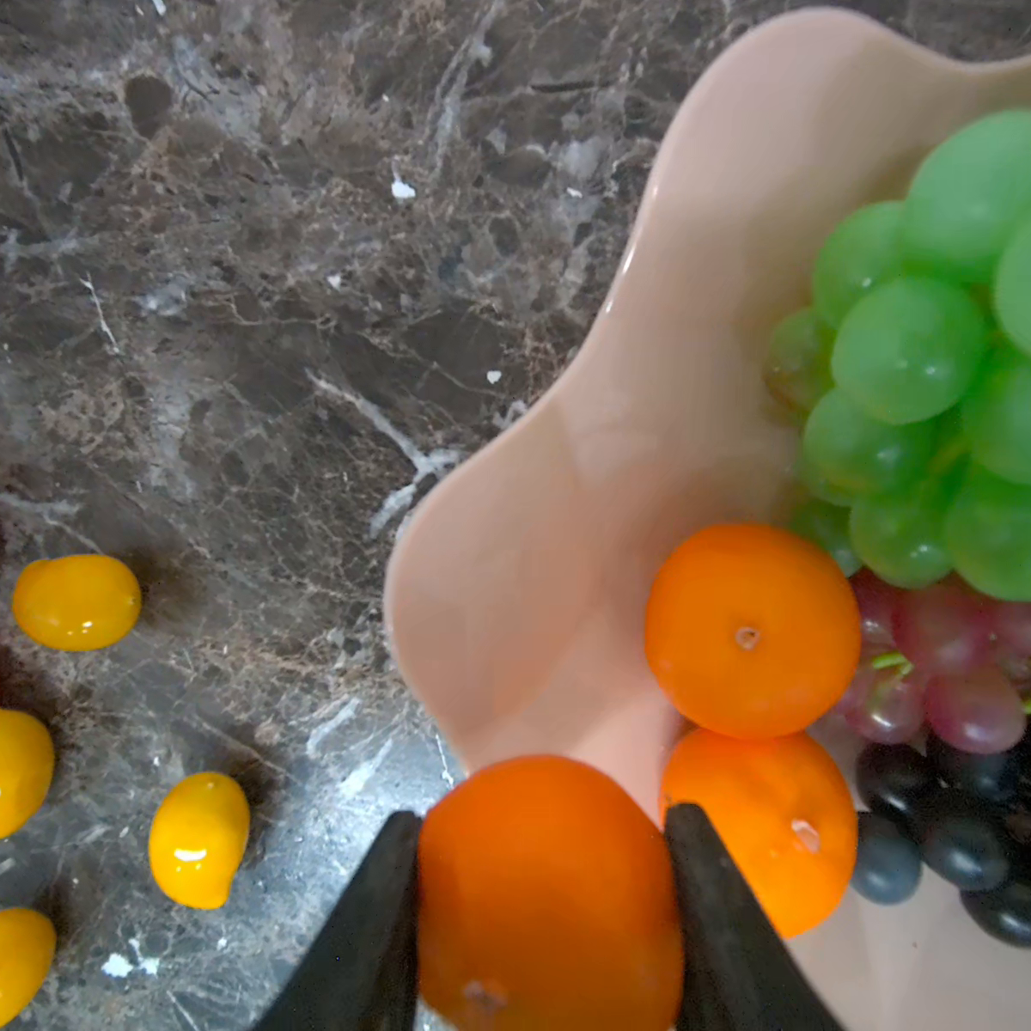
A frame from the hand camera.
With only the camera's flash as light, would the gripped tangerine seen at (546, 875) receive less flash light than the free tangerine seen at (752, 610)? no
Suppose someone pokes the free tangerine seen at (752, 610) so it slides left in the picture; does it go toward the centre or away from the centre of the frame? toward the centre
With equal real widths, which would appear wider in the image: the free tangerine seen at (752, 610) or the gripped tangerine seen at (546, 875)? the gripped tangerine
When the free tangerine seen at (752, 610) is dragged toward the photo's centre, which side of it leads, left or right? left
